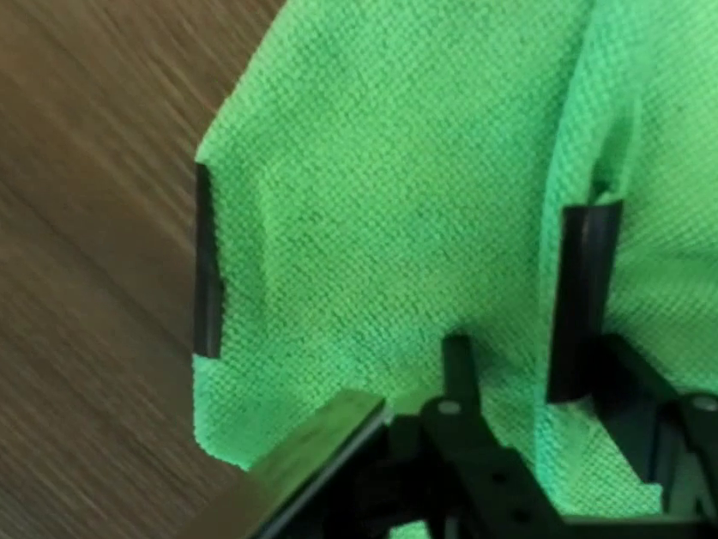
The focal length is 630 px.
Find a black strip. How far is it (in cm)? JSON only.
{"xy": [207, 277], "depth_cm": 15.2}
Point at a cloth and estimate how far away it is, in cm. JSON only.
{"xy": [427, 121], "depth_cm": 14.3}
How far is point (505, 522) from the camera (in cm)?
8.6
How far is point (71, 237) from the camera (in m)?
0.173
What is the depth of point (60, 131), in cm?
16.4
